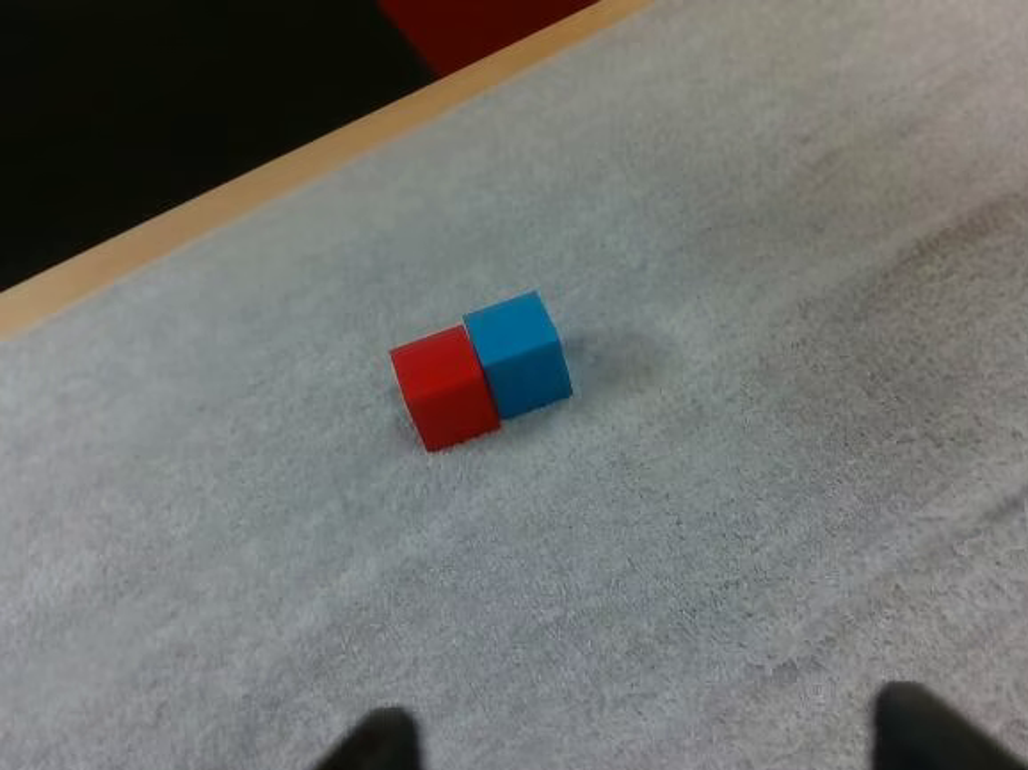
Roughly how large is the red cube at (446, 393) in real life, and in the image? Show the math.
Actual span ≈ 5.3 cm
Edge pixels: (426, 338), (464, 440)
Span in pixels = √((464 − 426)² + (440 − 338)²) = 109 px
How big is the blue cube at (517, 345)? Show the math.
Actual span ≈ 5.4 cm
Edge pixels: (501, 302), (539, 405)
Span in pixels = √((539 − 501)² + (405 − 302)²) = 110 px
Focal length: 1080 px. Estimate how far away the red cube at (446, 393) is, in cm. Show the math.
Depth = focal length × actual span / span in pixels = 1080 × 5.3 / 109 = 52.5 cm
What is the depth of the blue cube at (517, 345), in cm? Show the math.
Depth = focal length × actual span / span in pixels = 1080 × 5.4 / 110 = 53.0 cm
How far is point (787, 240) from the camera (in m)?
0.594
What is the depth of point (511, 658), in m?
0.458
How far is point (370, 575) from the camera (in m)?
0.496
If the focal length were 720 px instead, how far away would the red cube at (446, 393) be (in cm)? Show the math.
Depth = focal length × actual span / span in pixels = 720 × 5.3 / 109 = 35.0 cm
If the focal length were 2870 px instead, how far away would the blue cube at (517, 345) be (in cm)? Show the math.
Depth = focal length × actual span / span in pixels = 2870 × 5.4 / 110 = 140.9 cm
